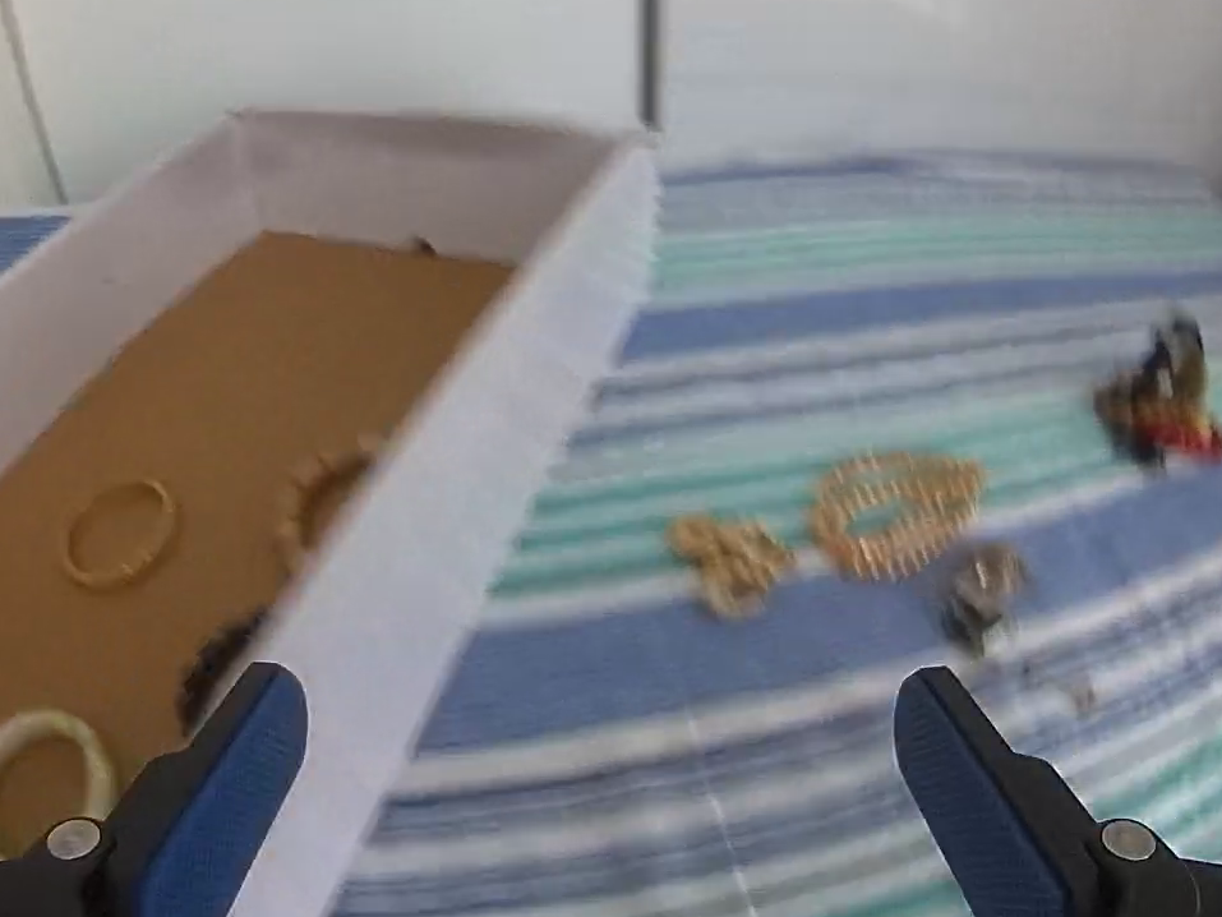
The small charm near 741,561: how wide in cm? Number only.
4.9
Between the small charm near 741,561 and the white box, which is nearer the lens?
white box
